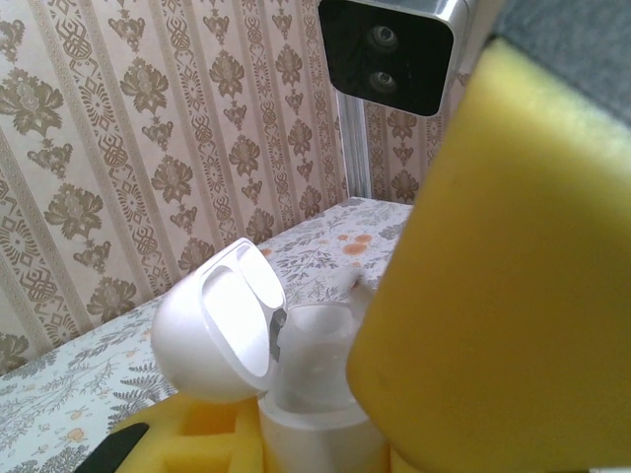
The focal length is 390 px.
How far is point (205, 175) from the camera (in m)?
0.626
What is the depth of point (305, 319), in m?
0.099
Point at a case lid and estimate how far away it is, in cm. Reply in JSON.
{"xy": [213, 344], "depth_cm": 5.3}
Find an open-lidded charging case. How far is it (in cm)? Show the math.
Pixel: (254, 359)
Endpoints: (183, 280), (387, 445)
Apparent size = sqrt((387 - 183)**2 + (445 - 280)**2) = 262 px
Actual size ~ 4.0 cm
Depth = focal length * actual size / apparent size = 390 * 4.0 / 262 = 6.0 cm
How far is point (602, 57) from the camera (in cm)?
2.6
